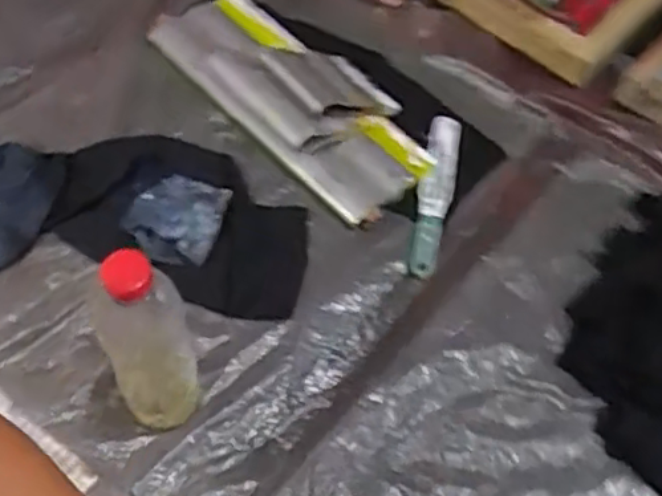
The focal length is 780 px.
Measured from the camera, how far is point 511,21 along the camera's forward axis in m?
1.003

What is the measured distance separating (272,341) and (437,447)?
0.181m

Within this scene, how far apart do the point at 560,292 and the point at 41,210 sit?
541mm

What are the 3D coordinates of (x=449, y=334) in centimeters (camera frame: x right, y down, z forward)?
(11.4, 8.4, 75.2)

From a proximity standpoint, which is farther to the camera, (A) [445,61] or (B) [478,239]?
(A) [445,61]

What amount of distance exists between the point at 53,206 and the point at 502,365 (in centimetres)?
48.6

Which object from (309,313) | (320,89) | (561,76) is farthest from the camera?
(561,76)

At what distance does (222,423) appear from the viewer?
2.261 ft

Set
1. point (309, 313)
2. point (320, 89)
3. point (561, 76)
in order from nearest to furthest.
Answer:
1. point (309, 313)
2. point (320, 89)
3. point (561, 76)

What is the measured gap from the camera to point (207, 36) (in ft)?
3.018

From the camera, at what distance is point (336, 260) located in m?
0.796

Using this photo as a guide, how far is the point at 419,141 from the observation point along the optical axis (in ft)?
2.934

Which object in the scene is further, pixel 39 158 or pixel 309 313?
pixel 39 158

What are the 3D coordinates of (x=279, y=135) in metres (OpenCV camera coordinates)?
(-0.056, -0.122, 0.845)

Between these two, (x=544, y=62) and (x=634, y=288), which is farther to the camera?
(x=544, y=62)

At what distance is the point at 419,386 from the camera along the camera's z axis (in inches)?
28.57

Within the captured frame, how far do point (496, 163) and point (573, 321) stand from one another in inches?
8.43

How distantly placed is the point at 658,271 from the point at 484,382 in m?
0.228

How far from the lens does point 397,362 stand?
73.5 cm

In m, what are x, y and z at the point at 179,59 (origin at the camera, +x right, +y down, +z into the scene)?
(-0.181, -0.227, 0.933)

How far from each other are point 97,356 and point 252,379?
146 mm

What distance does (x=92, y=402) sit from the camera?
70.4cm

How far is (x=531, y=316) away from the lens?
77.3 centimetres
